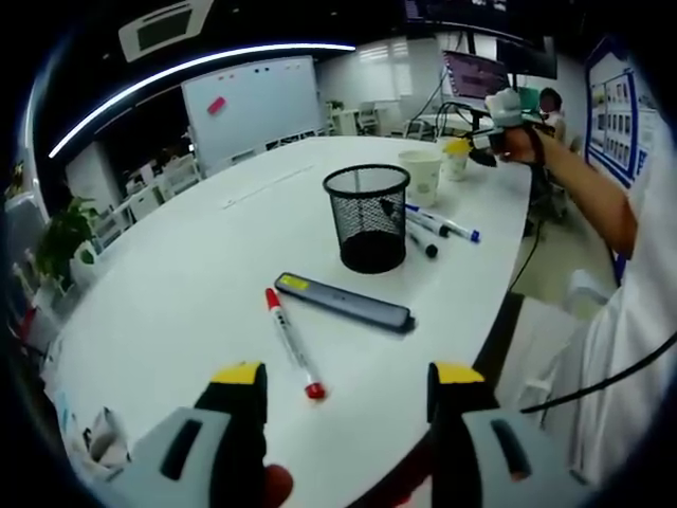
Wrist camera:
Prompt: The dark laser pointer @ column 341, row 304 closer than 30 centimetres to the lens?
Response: yes

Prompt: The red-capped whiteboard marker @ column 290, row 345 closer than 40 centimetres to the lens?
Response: yes

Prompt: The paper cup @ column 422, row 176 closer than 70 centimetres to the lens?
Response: yes

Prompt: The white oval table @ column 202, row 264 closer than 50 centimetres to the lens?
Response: yes

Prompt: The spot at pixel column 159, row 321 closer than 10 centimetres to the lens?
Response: no

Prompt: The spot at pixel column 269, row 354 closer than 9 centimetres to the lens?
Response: no

